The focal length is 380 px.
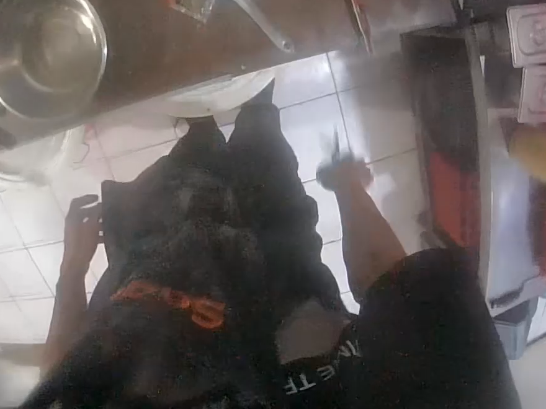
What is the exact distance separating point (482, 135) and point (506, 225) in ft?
0.84

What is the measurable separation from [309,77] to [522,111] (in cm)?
80.5

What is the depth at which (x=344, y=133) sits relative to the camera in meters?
1.37

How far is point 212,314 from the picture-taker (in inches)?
9.20

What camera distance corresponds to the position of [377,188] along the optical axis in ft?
4.91

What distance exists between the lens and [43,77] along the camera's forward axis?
59.3cm

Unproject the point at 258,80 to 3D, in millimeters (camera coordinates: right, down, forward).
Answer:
(-33, -298, 887)

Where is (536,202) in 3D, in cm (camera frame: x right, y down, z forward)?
(65.8, 2.8, 78.7)

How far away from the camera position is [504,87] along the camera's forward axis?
2.244 ft

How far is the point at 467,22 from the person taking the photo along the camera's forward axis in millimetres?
636

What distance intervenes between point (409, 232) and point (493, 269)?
595 millimetres

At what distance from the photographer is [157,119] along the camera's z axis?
4.296 ft

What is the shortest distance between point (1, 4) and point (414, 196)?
4.677 ft

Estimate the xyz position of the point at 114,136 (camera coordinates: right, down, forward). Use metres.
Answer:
(-0.581, -0.238, 1.301)

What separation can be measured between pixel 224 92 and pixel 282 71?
0.47 meters

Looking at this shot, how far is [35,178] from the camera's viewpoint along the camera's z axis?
0.95 meters

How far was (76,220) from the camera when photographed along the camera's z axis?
560mm
